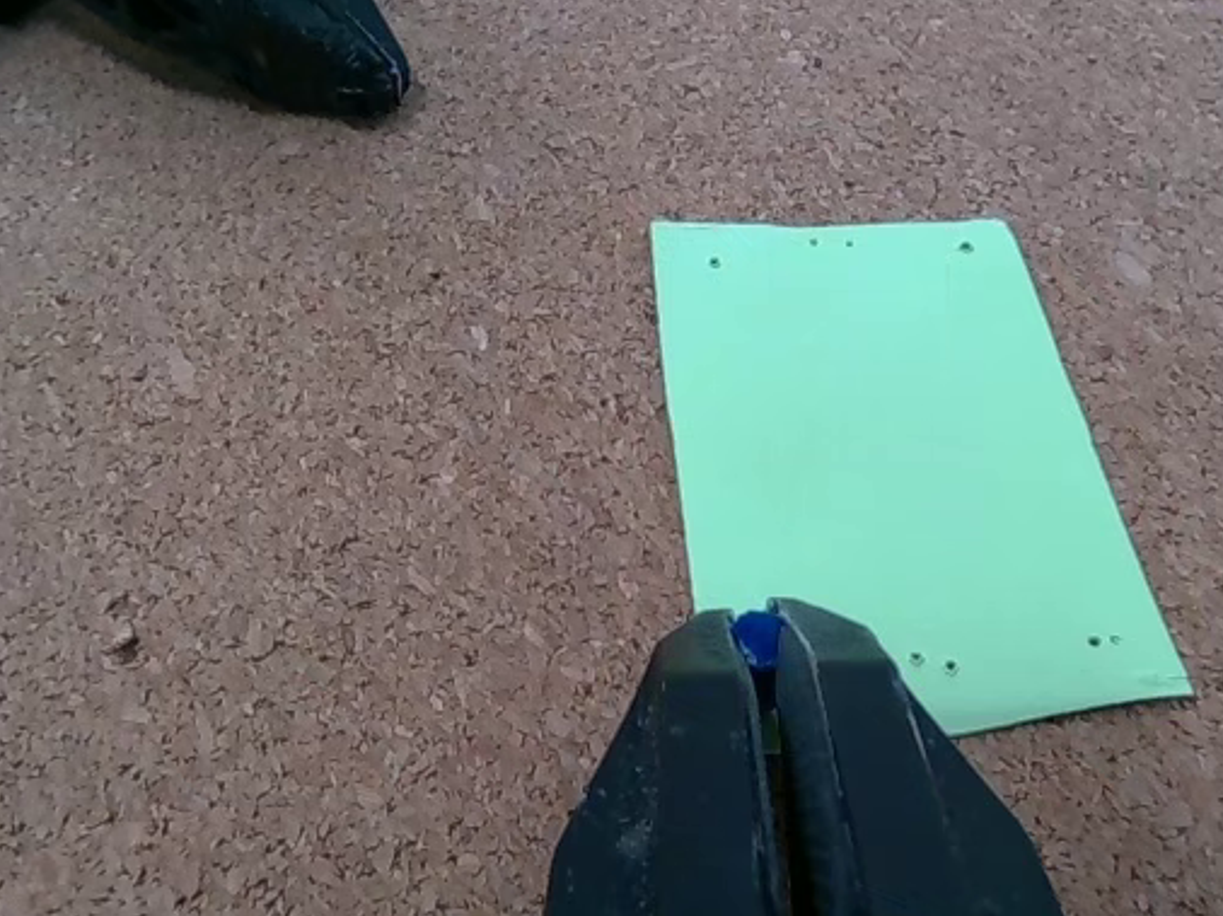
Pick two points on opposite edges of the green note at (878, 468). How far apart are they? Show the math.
Actual size ≈ 5.2 cm
Edges: (683, 494), (1088, 441)
Apparent size = sqrt((1088 - 683)^2 + (494 - 441)^2) = 408 px
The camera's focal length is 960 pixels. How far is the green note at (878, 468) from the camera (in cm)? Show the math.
Distance from the camera = focal length * actual size / apparent size = 960 * 5.2 / 408 = 12.2 cm
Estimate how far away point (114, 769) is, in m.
0.102
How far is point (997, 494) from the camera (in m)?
0.118
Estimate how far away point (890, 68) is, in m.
0.158
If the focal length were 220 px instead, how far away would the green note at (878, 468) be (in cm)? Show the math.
Distance from the camera = focal length * actual size / apparent size = 220 * 5.2 / 408 = 2.8 cm
